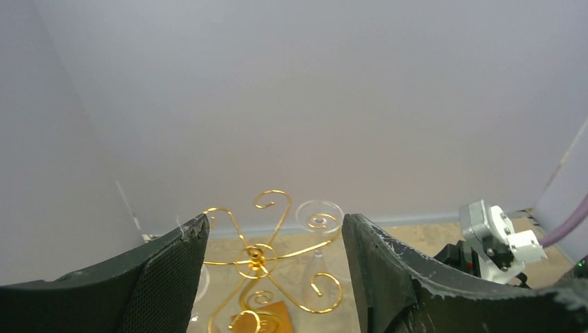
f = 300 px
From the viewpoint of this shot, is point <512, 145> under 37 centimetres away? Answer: No
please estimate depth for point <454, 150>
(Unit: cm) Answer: 76.7 centimetres
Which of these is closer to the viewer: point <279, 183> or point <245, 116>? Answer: Point <245, 116>
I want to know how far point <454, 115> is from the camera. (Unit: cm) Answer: 70.4 centimetres
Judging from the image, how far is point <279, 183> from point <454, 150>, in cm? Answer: 46.2 centimetres
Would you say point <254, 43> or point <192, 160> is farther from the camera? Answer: Point <192, 160>
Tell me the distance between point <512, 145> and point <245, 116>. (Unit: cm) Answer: 69.1 centimetres
